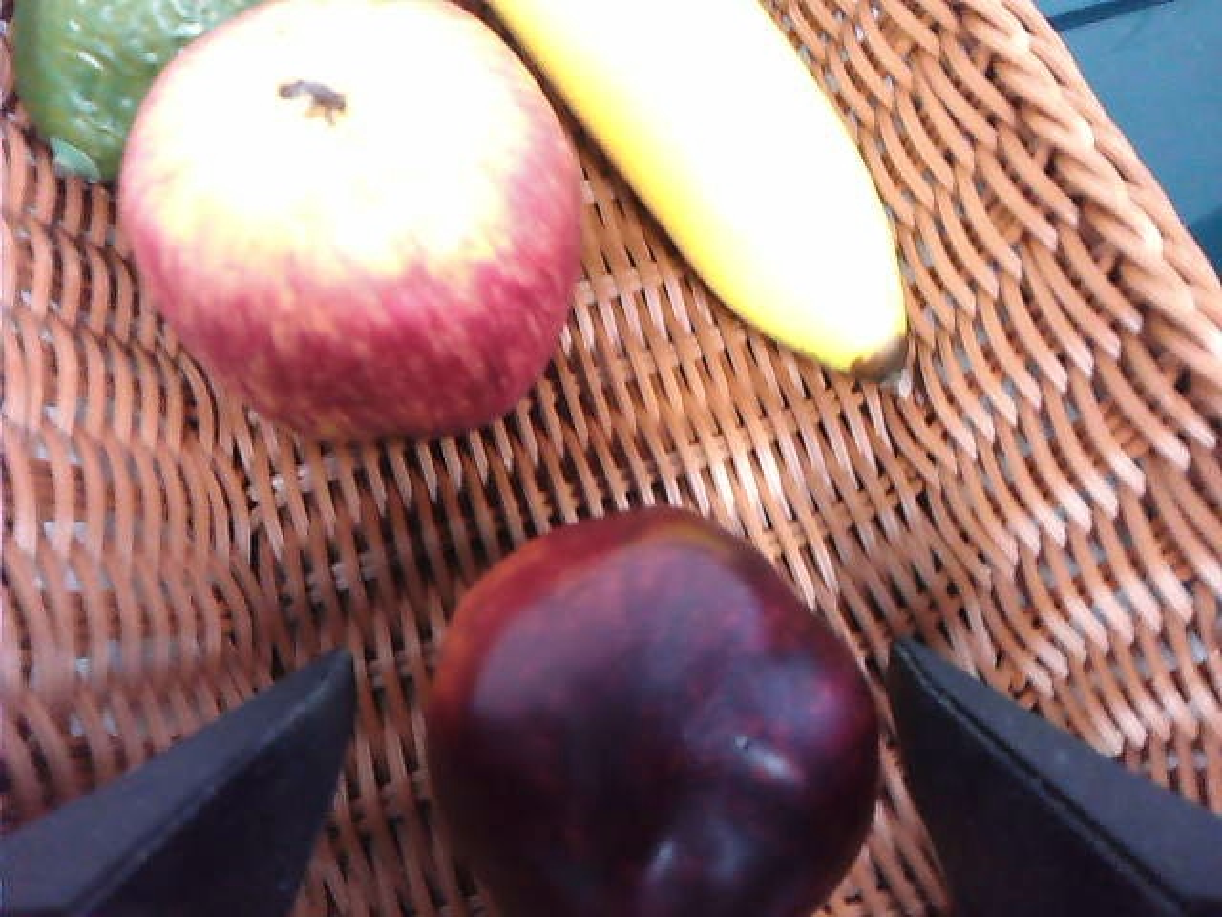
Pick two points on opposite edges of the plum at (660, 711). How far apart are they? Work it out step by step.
Physical size ≈ 6.1 cm
Endpoints: (426, 711), (877, 711)
Apparent size = 877 − 426 = 451 px
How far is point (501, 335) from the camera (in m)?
0.137
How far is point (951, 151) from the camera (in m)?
0.159
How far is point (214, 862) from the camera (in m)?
0.089
